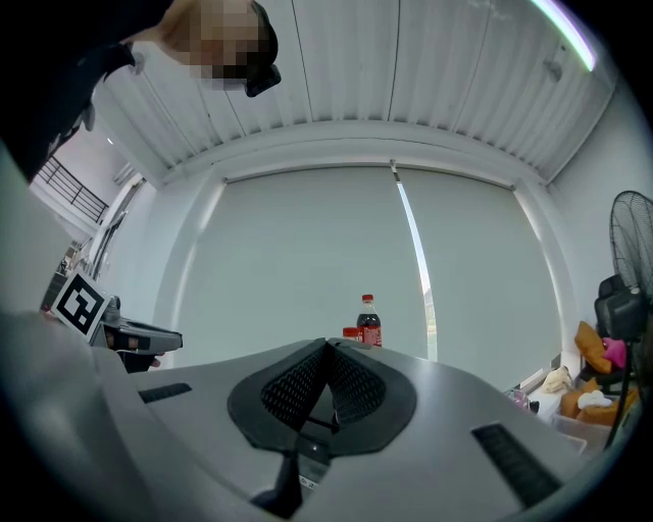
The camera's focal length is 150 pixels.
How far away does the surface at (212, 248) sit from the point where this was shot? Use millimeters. 1040 millimeters.
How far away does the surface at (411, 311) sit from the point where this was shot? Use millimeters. 769 millimeters.
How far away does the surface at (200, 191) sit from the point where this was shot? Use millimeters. 1068 millimeters.
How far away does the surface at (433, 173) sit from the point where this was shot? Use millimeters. 1182 millimeters.
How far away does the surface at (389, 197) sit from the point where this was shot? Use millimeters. 1083 millimeters.
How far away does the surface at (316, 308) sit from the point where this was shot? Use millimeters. 819 millimeters.
